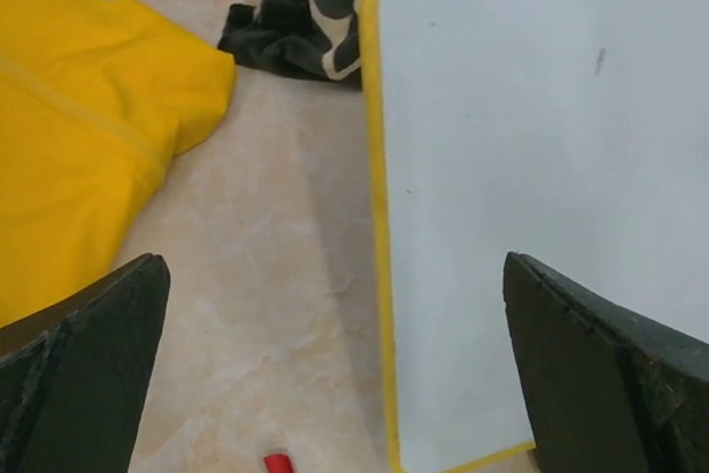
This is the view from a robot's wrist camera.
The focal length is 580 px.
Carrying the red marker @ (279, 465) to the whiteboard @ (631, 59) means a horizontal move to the right in the frame.
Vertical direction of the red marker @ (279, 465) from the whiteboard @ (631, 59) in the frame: down
